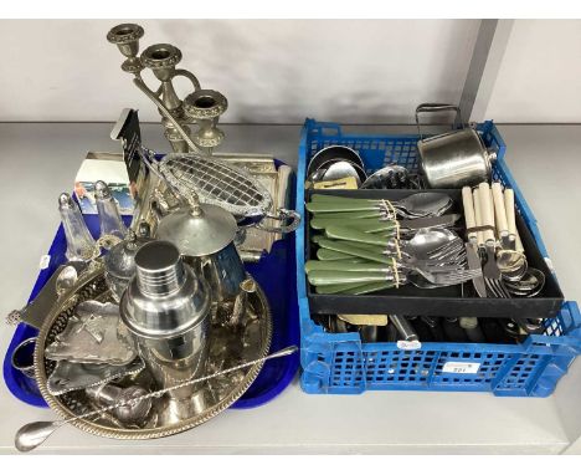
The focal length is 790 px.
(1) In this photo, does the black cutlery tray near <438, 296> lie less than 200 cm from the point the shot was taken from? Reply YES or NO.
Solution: YES
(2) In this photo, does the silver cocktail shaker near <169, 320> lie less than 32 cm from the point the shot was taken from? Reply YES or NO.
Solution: NO
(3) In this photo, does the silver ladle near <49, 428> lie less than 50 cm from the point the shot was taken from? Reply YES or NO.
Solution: NO
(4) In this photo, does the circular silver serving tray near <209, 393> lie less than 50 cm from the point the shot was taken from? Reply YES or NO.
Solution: NO
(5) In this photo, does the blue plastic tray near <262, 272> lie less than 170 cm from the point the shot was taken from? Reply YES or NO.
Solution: YES
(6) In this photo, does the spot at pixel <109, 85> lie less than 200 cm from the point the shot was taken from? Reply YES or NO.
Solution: YES
